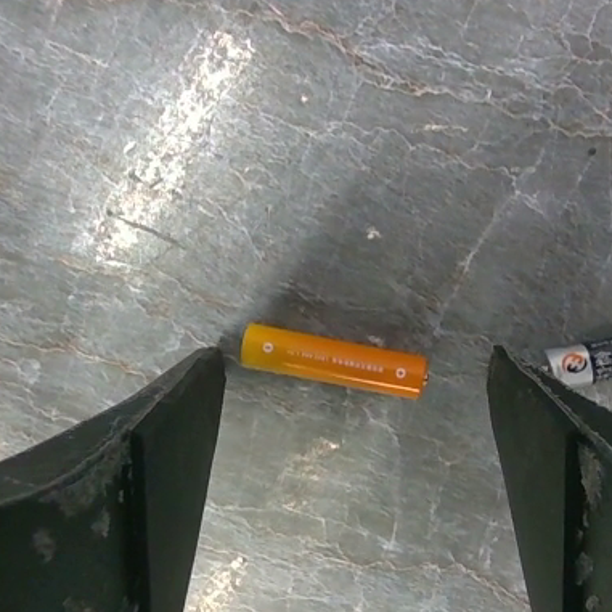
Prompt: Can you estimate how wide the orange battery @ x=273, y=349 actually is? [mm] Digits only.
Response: 10

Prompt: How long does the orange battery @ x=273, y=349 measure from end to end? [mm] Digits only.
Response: 43

